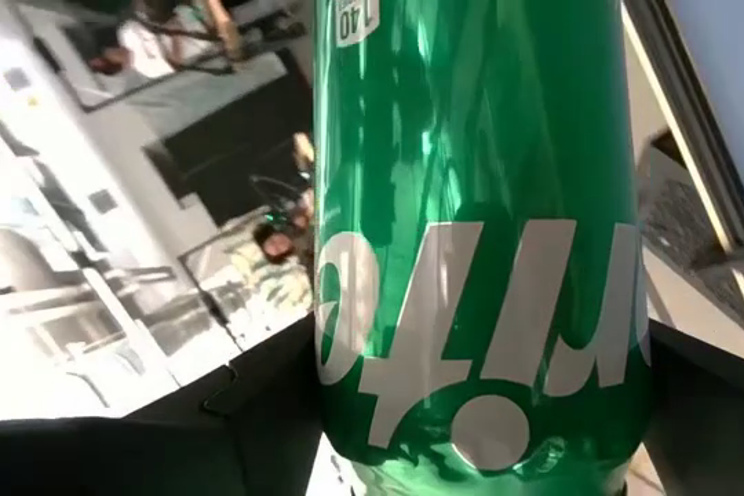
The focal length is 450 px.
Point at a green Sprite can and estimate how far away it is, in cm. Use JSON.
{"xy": [482, 353], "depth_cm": 6.7}
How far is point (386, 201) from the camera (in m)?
0.071
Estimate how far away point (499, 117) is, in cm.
6.9
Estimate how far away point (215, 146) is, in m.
3.297
